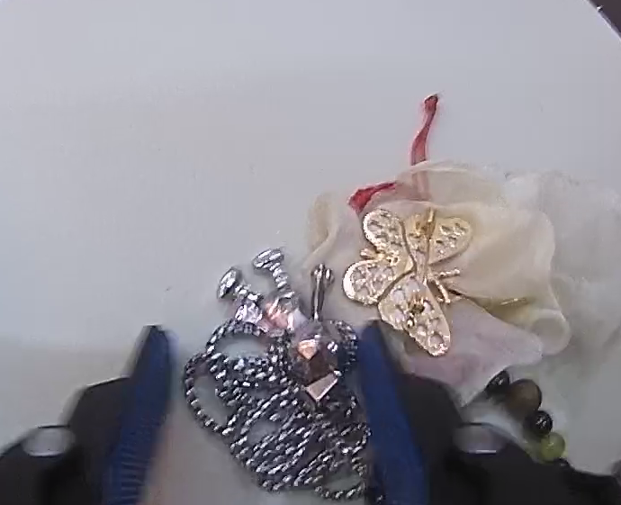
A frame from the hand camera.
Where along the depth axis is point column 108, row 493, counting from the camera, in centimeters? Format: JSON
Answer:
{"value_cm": 7.0}
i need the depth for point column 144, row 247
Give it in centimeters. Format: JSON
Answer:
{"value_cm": 14.0}
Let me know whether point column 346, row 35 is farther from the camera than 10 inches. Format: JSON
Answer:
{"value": false}
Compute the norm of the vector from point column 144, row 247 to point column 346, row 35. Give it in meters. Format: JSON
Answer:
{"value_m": 0.105}
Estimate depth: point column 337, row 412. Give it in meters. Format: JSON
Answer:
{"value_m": 0.125}
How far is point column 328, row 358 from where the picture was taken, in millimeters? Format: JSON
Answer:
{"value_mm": 129}
